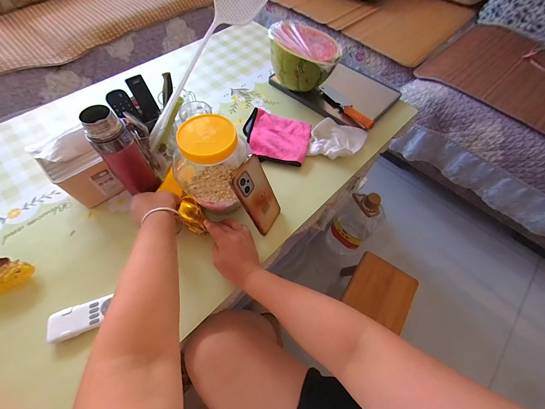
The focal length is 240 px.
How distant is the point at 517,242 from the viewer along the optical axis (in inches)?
42.53

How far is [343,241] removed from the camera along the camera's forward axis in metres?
0.904

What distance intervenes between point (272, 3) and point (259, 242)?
127.9cm

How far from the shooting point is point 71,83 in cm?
103.6

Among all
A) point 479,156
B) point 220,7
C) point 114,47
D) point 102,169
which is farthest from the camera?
point 114,47

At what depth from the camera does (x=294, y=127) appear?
2.133 feet

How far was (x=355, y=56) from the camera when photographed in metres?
1.064

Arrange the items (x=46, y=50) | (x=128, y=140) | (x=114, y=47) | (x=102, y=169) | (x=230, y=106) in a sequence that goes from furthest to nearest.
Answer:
(x=114, y=47) → (x=46, y=50) → (x=230, y=106) → (x=102, y=169) → (x=128, y=140)

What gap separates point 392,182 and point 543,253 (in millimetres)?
695

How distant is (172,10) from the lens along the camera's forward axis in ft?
3.875

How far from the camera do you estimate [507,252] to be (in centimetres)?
102.9

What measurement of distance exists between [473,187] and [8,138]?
59.75 inches

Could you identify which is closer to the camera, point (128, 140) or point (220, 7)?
point (220, 7)

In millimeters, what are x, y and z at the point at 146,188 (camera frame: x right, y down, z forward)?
(-263, -33, 503)

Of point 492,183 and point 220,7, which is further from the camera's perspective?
point 492,183

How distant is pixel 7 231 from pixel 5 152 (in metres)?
0.256

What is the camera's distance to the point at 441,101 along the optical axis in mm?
871

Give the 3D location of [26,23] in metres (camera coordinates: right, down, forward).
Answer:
(-1.074, -0.790, 1.048)

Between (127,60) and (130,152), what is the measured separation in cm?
102.0

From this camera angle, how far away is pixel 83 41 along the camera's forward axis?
101.9 cm

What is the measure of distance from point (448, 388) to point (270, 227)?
1.166 feet

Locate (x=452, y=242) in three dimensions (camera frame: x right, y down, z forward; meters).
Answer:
(0.806, 0.171, 1.080)

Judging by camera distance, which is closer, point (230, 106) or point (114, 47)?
point (230, 106)
